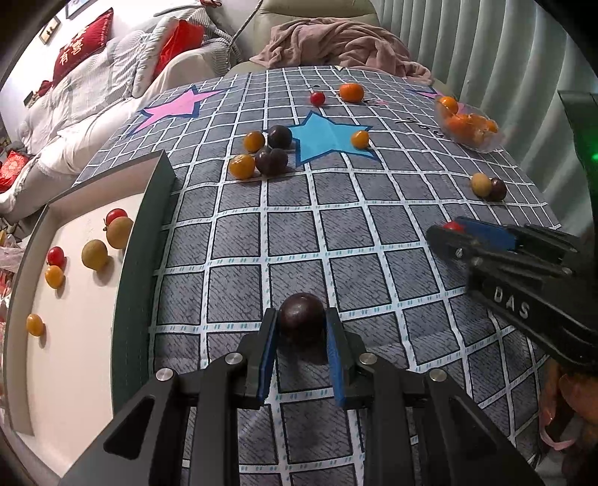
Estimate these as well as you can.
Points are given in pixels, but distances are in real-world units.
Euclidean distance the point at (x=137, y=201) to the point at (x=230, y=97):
0.27 m
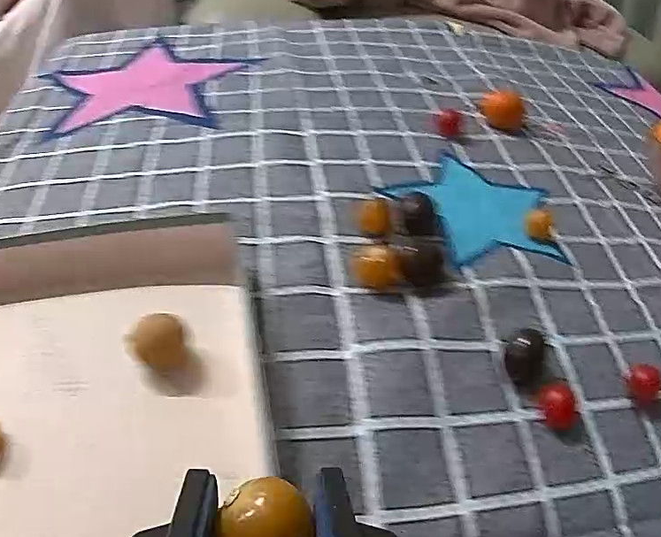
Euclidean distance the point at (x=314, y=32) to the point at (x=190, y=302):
0.44 m
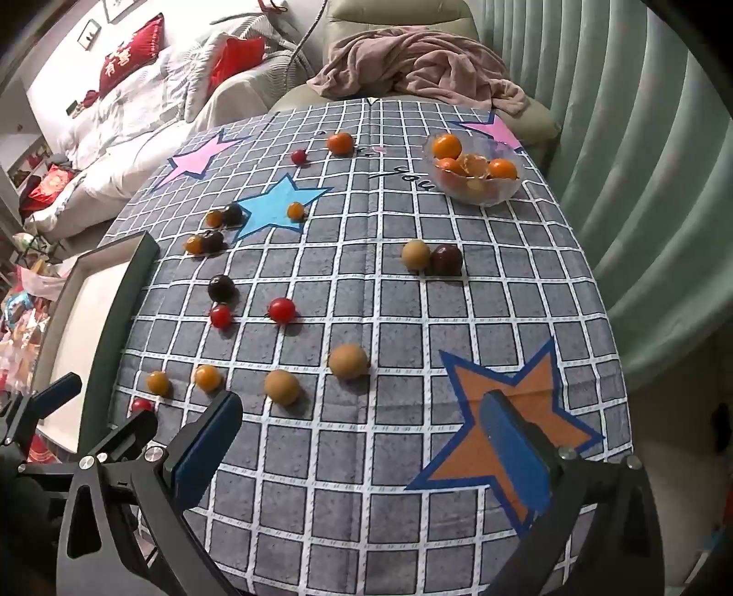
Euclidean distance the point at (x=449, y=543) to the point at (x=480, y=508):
0.03 m
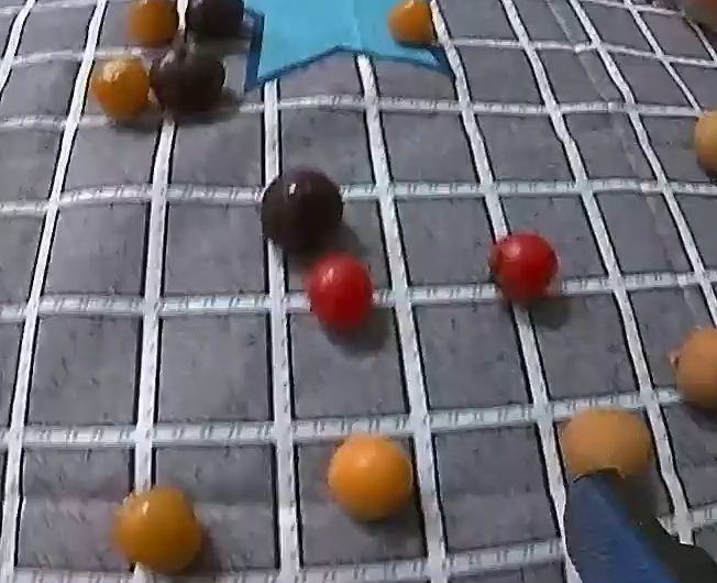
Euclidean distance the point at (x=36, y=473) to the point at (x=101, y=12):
0.21 m
